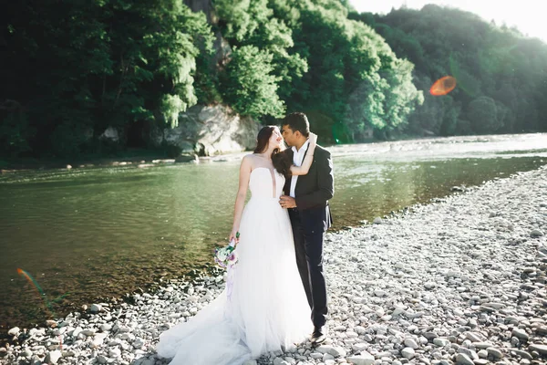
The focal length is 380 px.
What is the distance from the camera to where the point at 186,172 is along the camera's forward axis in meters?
25.7

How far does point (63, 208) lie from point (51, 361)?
1127cm

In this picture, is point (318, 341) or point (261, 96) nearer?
point (318, 341)

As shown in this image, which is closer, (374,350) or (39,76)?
(374,350)

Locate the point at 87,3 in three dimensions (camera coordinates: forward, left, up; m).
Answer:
(31.34, 15.50, 14.90)

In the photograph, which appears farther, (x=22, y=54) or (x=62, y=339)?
(x=22, y=54)

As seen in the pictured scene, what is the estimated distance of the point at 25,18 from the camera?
30.7 meters

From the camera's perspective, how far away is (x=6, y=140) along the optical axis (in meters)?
28.2

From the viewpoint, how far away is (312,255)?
416cm

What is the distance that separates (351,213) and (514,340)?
26.7ft

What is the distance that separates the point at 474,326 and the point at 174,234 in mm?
7599

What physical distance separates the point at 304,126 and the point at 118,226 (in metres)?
8.68

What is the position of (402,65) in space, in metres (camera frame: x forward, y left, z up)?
(72.69, -24.88, 22.59)

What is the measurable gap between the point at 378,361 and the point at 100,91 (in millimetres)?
38338

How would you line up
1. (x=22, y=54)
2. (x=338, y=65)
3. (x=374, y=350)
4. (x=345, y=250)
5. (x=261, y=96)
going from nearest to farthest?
(x=374, y=350)
(x=345, y=250)
(x=22, y=54)
(x=261, y=96)
(x=338, y=65)

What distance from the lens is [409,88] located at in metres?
73.6

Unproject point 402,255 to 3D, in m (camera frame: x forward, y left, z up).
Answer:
(7.22, -2.47, -1.41)

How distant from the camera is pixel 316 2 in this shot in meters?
66.5

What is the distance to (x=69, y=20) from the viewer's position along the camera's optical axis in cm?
3095

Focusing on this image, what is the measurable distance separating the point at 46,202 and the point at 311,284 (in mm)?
14841

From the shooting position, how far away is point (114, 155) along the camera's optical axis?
34.1 metres

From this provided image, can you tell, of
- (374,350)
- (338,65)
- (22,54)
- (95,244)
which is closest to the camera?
(374,350)

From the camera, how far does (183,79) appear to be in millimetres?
35750
